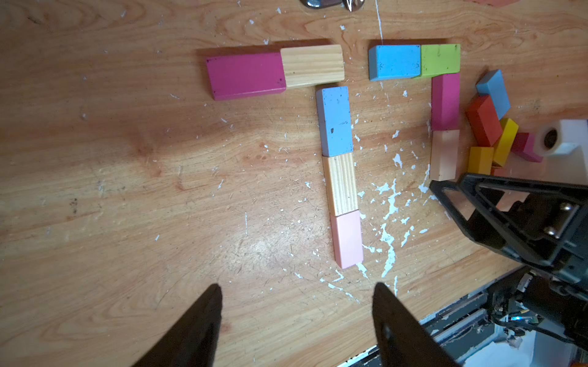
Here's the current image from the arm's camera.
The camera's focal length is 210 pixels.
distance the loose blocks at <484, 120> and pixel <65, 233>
45 cm
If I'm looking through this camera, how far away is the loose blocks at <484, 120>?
27 cm
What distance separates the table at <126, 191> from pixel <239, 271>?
12 cm
